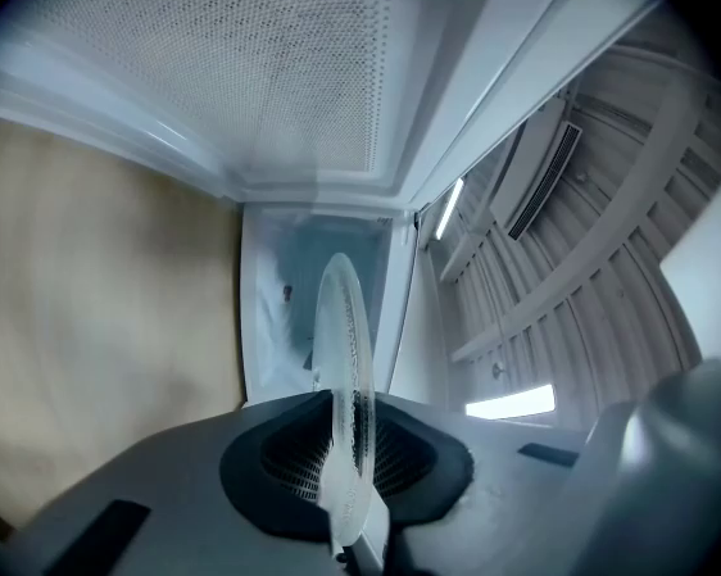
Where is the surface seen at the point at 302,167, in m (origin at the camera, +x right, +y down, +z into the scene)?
(-0.050, -0.110, 0.156)

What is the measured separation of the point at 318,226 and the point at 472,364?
348.0 centimetres

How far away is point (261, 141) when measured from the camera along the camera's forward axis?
117 millimetres

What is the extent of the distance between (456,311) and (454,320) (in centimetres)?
20.6

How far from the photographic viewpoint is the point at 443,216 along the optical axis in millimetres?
3516

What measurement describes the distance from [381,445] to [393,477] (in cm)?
1.6

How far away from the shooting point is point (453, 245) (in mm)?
3812

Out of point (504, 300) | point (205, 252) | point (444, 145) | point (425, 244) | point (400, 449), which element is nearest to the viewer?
point (400, 449)

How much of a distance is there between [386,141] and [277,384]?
1.207 ft

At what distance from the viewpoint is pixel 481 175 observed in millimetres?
2784

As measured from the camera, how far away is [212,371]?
0.217 meters

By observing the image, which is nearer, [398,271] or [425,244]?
[398,271]

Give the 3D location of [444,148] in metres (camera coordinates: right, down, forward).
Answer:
(0.050, -0.081, 0.097)

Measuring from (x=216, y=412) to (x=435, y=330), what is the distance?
11.757 feet

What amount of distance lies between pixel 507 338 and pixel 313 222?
2808 mm

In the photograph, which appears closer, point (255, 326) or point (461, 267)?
point (255, 326)

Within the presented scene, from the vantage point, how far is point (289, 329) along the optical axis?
430mm

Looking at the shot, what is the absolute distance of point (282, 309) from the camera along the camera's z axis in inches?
15.07

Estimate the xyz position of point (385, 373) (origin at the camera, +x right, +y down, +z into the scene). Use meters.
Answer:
(0.038, 0.125, 0.268)

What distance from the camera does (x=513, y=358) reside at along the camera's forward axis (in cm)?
207.1

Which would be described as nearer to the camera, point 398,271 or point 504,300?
point 398,271

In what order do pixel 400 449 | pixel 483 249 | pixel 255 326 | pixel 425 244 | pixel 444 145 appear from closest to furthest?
pixel 400 449
pixel 444 145
pixel 255 326
pixel 483 249
pixel 425 244

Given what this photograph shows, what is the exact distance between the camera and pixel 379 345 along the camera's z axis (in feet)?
0.861
